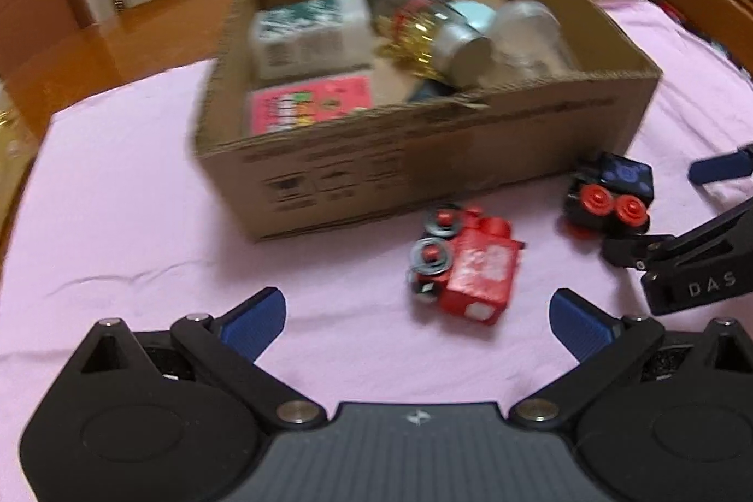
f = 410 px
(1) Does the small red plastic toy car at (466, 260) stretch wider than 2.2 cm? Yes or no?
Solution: yes
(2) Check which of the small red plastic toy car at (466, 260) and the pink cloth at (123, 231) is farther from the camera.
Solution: pink cloth
